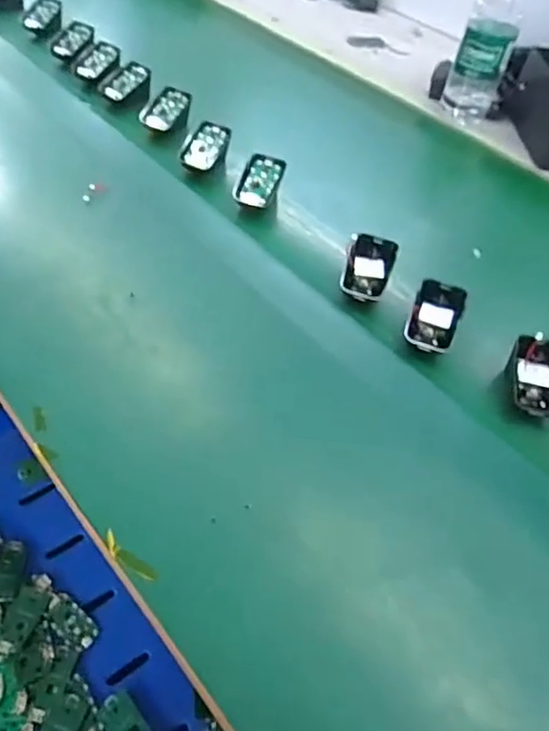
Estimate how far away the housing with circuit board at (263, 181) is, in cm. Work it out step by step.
Opposite edges: (269, 156), (249, 208)
Physical size ≈ 6.4 cm
Size in pixels = √((269 − 249)² + (208 − 156)²) = 56 px
Focal length ≈ 570 px
Distance from the camera = focal length × physical size ÷ size in pixels = 570 × 6.4 ÷ 56 = 65.1 cm
